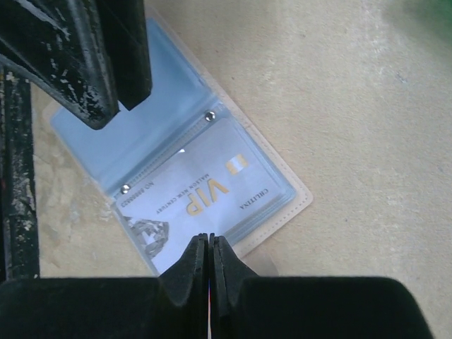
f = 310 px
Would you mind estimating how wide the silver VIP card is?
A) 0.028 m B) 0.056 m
B) 0.056 m
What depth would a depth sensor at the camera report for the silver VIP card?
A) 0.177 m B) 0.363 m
A) 0.177 m
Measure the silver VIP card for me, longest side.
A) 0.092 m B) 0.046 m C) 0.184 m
A) 0.092 m
